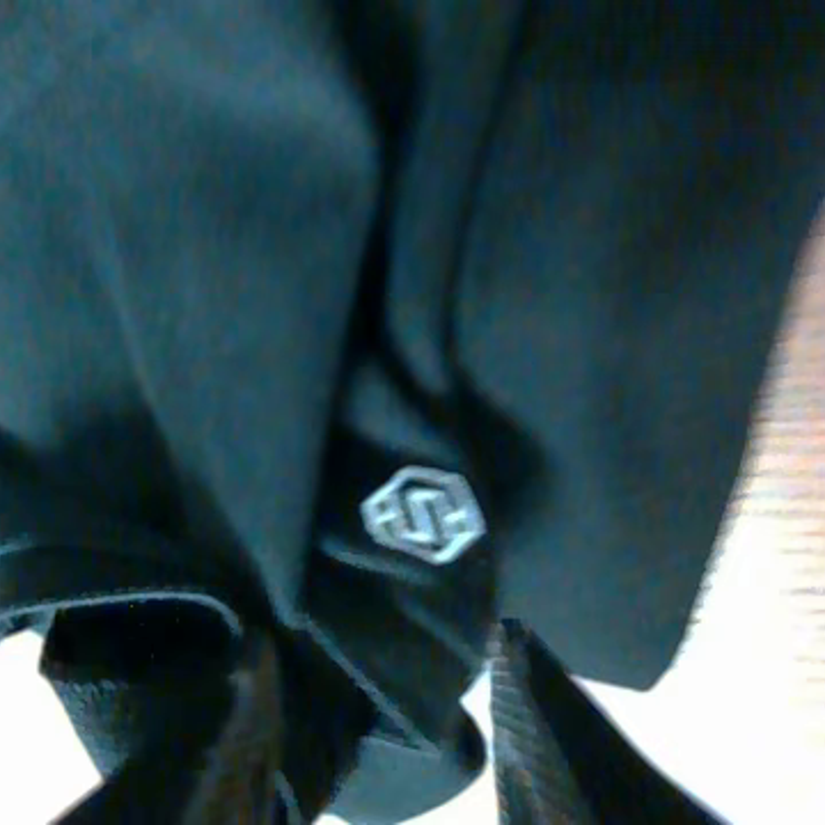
* **the garment at (218, 255) offset from fingertips along pointing direction:** 70 mm.
* **in-plane offset from the gripper's centerline to the garment at (218, 255):** 31 mm left, 39 mm up.
